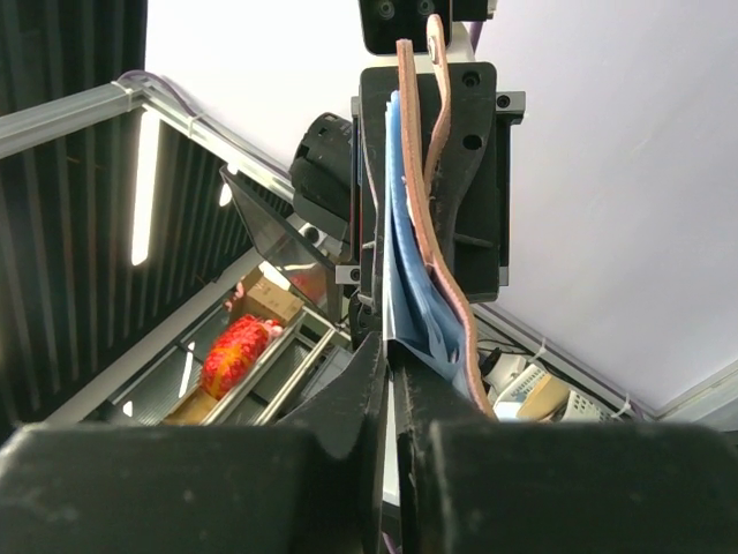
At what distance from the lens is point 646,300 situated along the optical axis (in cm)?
62.0

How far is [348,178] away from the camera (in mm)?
301

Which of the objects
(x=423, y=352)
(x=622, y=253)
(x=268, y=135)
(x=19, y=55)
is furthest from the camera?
(x=19, y=55)

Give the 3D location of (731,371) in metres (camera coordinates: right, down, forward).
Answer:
(0.465, 0.121, 0.606)

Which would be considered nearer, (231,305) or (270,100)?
(270,100)

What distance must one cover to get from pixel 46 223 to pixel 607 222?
2720 millimetres

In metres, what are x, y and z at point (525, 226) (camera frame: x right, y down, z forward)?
(0.205, -0.065, 0.641)

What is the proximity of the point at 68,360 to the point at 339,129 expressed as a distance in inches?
146.96

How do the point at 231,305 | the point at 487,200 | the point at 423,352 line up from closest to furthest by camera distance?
the point at 423,352
the point at 487,200
the point at 231,305

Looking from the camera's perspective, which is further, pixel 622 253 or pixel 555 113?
pixel 622 253

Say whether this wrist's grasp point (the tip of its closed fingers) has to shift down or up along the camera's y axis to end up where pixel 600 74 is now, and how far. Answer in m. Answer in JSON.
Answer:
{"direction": "up", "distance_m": 0.230}

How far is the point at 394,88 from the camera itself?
20.5 cm

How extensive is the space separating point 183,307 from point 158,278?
0.592 m

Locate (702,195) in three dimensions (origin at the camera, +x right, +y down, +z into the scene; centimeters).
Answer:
(36.6, -8.9, 52.3)

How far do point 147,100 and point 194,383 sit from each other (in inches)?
147.44

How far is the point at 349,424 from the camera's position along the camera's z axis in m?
0.080

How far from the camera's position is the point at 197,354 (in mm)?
4262

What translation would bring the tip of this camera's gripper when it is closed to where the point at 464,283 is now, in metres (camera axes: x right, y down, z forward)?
(0.033, -0.017, 0.052)

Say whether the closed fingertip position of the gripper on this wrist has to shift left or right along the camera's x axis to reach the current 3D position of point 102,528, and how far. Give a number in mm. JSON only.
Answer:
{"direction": "left", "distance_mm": 22}

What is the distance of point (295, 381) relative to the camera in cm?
418.1

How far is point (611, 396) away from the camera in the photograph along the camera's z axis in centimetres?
70.3

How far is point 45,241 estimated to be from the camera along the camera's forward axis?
261.5 cm

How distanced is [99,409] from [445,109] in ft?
13.839

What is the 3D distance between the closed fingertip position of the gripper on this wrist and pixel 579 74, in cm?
48.2

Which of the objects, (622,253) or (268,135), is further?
(268,135)

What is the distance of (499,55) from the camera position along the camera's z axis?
53.8 centimetres

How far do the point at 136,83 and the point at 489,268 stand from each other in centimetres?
72.5
